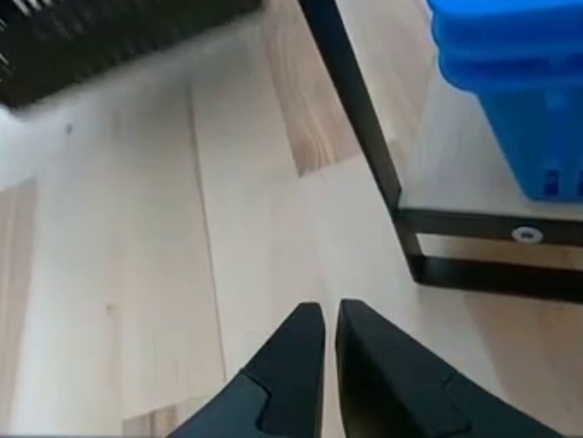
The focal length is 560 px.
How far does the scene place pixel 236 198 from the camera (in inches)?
10.03

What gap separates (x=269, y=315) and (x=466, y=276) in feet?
0.248

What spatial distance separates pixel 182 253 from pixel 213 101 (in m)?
0.094

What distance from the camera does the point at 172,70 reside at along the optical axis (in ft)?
1.073

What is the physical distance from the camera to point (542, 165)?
0.428 feet

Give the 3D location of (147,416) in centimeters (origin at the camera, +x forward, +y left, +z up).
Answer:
(21.3, 5.6, -7.7)

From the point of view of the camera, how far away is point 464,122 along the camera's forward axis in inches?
6.84

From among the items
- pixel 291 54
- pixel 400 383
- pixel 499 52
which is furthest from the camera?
pixel 291 54

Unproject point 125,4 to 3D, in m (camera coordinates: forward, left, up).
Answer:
(0.266, 0.081, 0.104)

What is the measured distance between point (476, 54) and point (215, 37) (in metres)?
0.260

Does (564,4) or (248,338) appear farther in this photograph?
(248,338)

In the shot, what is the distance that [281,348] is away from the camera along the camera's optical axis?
79 mm

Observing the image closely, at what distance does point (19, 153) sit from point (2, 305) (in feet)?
0.351

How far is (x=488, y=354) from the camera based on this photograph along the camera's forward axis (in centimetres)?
18.4

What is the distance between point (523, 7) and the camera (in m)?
0.088

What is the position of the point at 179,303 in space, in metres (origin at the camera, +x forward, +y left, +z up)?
(0.233, 0.048, -0.036)

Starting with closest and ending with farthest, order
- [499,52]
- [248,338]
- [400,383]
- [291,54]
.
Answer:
[400,383] → [499,52] → [248,338] → [291,54]

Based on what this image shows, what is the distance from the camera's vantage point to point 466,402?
64mm

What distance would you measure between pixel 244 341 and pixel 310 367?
14.7 cm

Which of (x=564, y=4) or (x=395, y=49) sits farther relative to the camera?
(x=395, y=49)

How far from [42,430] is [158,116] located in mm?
169

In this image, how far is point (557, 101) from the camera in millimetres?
107
